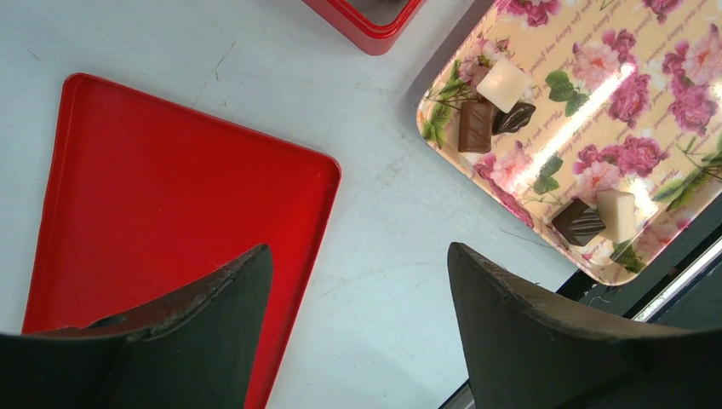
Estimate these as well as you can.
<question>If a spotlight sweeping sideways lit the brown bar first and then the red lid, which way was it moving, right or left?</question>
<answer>left</answer>
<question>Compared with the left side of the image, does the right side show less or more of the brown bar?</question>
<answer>more</answer>
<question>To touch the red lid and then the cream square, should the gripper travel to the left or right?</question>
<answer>right</answer>
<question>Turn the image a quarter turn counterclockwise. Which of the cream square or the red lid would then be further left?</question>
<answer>the cream square</answer>
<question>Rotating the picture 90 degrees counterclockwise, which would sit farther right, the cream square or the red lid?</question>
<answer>the red lid</answer>
